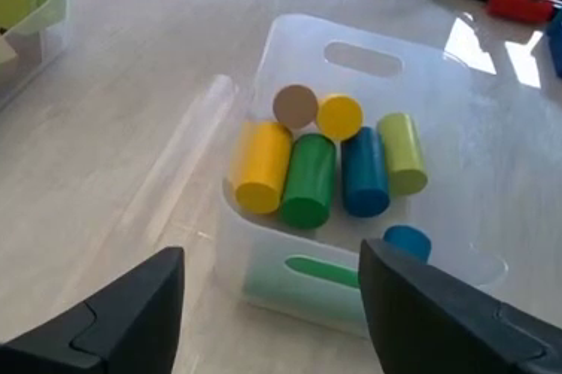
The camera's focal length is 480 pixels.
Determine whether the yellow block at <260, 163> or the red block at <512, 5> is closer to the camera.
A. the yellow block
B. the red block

A

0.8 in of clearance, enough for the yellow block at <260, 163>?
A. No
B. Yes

A

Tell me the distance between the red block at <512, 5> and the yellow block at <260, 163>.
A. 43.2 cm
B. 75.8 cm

A

